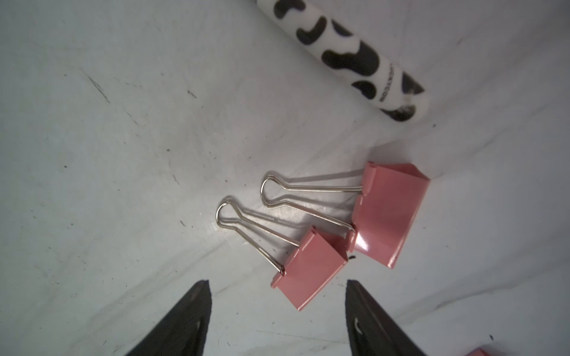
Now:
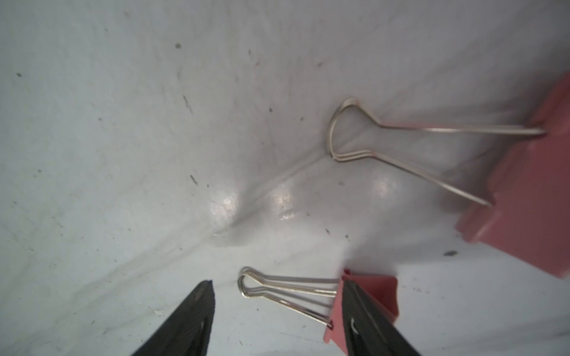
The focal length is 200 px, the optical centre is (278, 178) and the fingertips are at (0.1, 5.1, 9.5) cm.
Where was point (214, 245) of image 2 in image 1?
[200, 266]
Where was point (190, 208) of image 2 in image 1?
[181, 242]
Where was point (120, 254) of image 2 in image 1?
[130, 280]
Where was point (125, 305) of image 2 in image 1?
[133, 323]
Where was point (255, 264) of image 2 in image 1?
[230, 278]
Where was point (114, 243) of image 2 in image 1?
[126, 272]
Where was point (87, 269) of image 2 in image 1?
[103, 295]
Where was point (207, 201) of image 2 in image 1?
[192, 236]
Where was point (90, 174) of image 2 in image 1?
[110, 224]
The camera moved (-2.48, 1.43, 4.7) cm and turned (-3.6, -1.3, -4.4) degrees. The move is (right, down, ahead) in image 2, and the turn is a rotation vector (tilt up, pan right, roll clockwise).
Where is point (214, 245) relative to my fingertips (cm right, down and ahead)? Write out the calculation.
In image 1: (200, 266)
Lens distortion: small
Without the rotation = (200, 266) rotated by (3.6, 1.3, 4.4) degrees = (201, 245)
Shift in x = 201 - 214 = -13 px
Pixels from centre = 201 - 278 = -77 px
Depth = (focal length * move right - pixels from centre * move ahead) / shift = (200 * (-2.48) - (-77) * 4.7) / (-13) = (-496 - (-361.9)) / (-13) = -134.1 / (-13) = 10.3 cm
Right of the camera ~ -3.3 cm
Down from the camera ~ 3.2 cm
Offset = (right, down, depth) - fingertips = (-3.3, 3.2, 10.3) - (0.1, 5.1, 9.5) = (-3.4, -1.9, 0.8) cm
Between the fingers? maybe
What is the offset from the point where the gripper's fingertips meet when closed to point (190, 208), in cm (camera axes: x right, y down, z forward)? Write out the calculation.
In image 1: (181, 242)
Lens distortion: small, but non-square pixels can throw off triangulation
Depth by eye ~ 9.7 cm
Right of the camera = (x - centre x) * depth / focal length = (190 - 278) * 9.7 / 200 = -4.3 cm
Down from the camera = (y - centre y) * depth / focal length = (208 - 178) * 9.7 / 200 = 1.5 cm
Offset = (right, down, depth) - fingertips = (-4.3, 1.5, 9.7) - (0.1, 5.1, 9.5) = (-4.4, -3.6, 0.2) cm
Between the fingers? no
